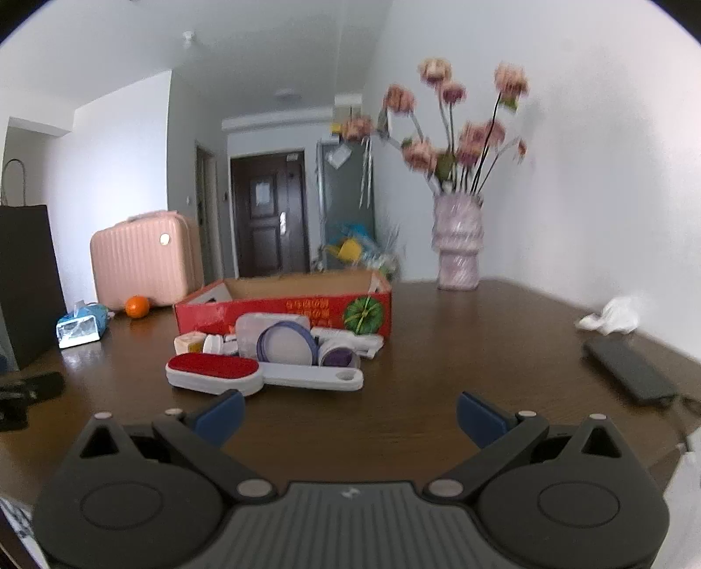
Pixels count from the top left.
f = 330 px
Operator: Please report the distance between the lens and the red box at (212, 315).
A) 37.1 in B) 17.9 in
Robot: B
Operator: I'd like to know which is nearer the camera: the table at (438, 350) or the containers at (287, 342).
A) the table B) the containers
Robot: B
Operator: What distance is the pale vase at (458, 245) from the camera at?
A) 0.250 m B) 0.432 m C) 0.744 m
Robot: C
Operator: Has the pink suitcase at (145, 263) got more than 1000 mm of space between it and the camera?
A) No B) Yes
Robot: A
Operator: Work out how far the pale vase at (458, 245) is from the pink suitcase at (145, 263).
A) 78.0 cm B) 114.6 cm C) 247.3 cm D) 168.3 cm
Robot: A
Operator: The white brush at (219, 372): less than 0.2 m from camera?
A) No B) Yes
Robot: A
